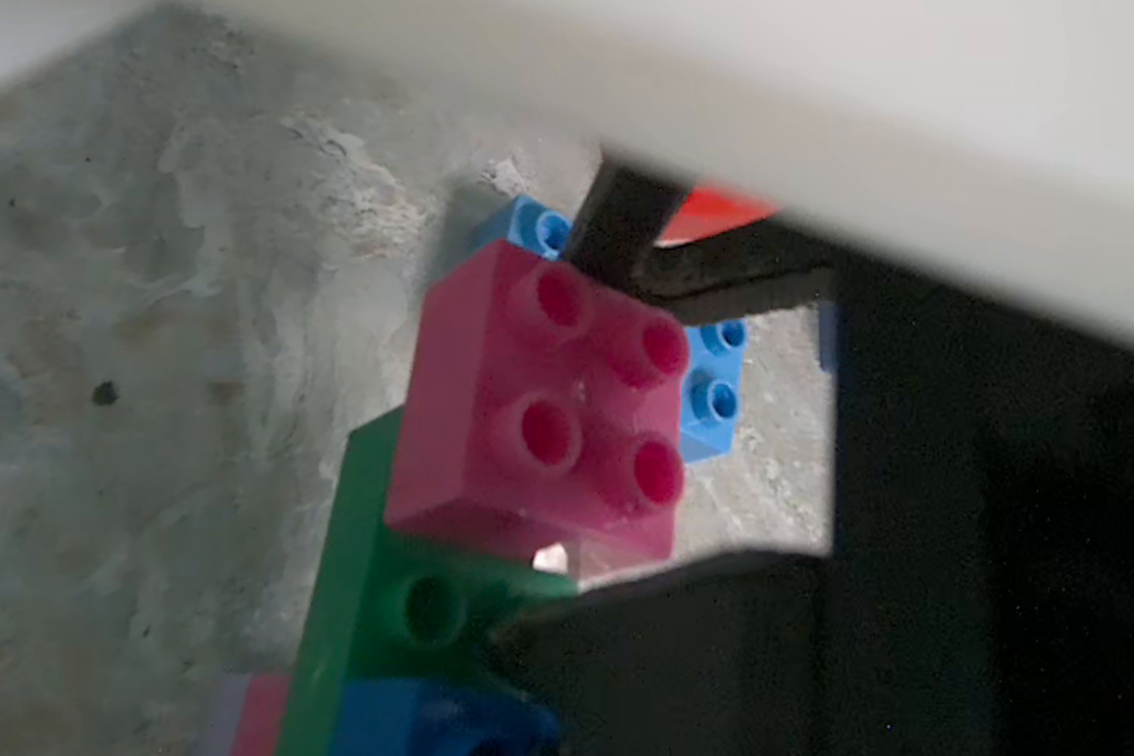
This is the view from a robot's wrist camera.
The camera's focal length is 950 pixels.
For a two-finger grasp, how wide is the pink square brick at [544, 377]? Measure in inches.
Close to 1.3in.
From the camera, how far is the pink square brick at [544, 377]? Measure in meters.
The pink square brick at [544, 377] sits about 0.110m away.
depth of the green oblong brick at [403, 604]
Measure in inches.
Maybe 4.3in.
